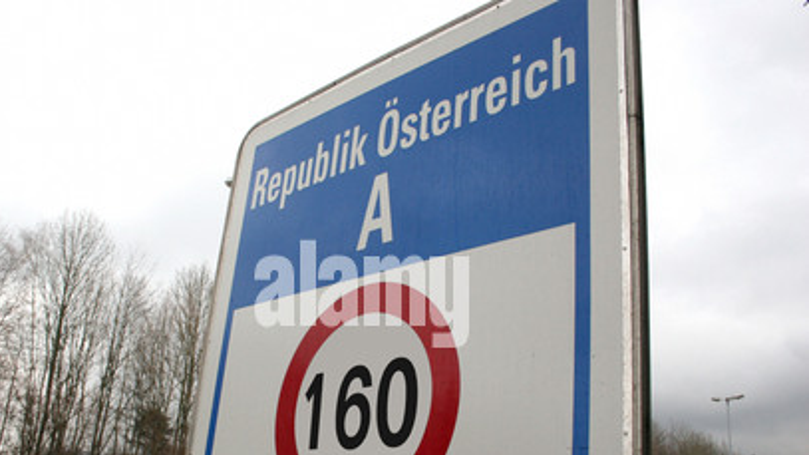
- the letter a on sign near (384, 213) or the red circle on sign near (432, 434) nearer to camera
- The red circle on sign.
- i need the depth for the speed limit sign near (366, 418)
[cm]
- 217.0 centimetres.
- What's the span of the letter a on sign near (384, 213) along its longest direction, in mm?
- 253 millimetres.
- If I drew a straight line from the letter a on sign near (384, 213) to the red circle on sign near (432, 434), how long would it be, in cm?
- 73.7 centimetres.
